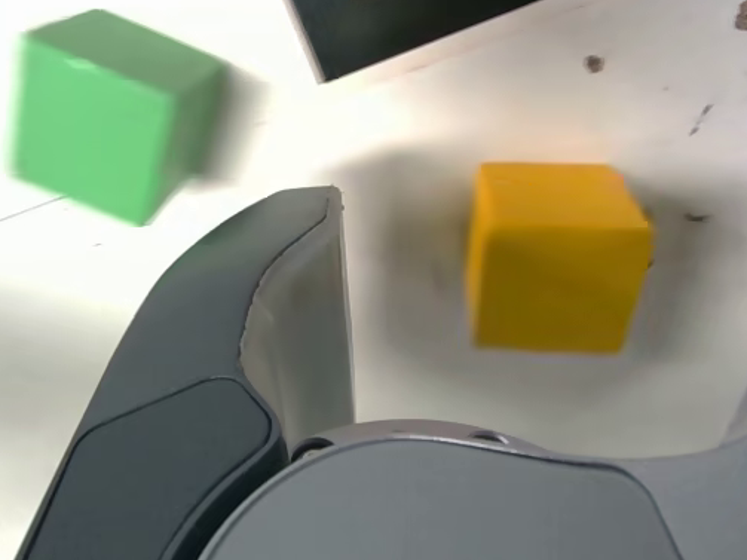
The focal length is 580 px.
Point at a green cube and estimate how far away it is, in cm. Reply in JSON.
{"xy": [107, 110], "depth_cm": 14.0}
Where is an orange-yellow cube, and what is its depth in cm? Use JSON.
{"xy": [559, 257], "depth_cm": 13.9}
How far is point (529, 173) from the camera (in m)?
0.166
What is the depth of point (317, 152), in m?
0.182
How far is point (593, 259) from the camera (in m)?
0.138
